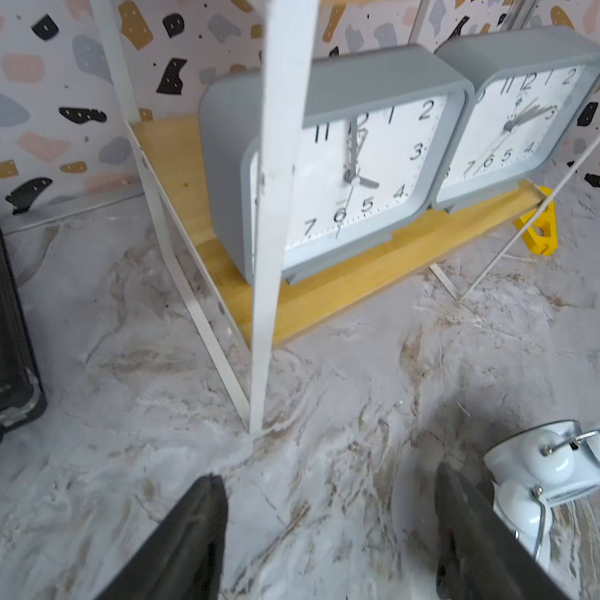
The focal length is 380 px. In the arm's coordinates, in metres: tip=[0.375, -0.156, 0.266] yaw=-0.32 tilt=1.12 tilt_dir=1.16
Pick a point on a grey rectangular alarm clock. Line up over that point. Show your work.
Grey rectangular alarm clock: pixel (385, 100)
Where the gripper would land: (271, 552)
Offset right in the picture ≈ 0.022 m
Offset up in the picture ≈ 0.147 m
Picture right, in the arm's axes = (cos(yaw), sin(yaw)) = (cos(-0.32), sin(-0.32)) = (0.949, -0.315)
Picture up, in the arm's axes = (-sin(yaw), cos(yaw)) = (0.315, 0.949)
Move = offset right * picture right + offset up * picture up = 0.022 * (0.949, -0.315) + 0.147 * (0.315, 0.949) = (0.067, 0.133) m
Target = tip + move = (0.375, -0.156) + (0.067, 0.133) = (0.442, -0.023) m
Distance to move = sqrt(0.067^2 + 0.133^2) = 0.149 m
Lined up before the move (within 0.02 m)? 0.149 >= 0.02, so no
